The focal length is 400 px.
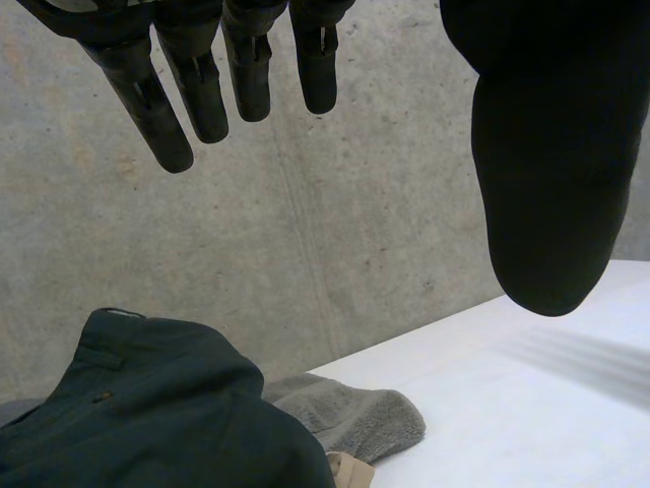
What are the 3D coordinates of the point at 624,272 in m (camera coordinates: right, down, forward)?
(0.583, 0.050, 0.773)

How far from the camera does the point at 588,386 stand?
1.450 feet

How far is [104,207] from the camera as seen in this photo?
602mm

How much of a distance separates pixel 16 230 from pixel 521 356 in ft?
2.420

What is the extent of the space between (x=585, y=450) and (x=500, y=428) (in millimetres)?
78

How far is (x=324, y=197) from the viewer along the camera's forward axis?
2.329ft

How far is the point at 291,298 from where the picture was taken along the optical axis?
69.8 centimetres

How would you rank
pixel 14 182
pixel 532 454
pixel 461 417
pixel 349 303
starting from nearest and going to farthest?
pixel 532 454
pixel 461 417
pixel 14 182
pixel 349 303

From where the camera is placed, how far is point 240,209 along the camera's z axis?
66.5 cm

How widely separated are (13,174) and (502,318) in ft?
2.642

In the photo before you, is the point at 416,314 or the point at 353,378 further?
the point at 416,314

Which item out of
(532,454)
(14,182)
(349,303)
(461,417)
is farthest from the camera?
(349,303)

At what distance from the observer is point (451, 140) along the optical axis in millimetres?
787

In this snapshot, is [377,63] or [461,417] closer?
[461,417]

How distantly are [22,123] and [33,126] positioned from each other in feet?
0.042

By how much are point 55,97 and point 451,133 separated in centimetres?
67.8

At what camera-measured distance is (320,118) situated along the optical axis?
0.704 meters

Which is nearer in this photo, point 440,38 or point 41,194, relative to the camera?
point 41,194

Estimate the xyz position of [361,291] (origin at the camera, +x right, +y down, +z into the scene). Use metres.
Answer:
(0.065, 0.081, 0.737)

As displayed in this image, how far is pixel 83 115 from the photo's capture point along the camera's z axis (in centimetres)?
59.0

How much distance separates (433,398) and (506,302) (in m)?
0.361

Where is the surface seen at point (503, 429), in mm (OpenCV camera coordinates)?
(183, 188, 408)

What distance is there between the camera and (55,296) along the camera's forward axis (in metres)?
0.587
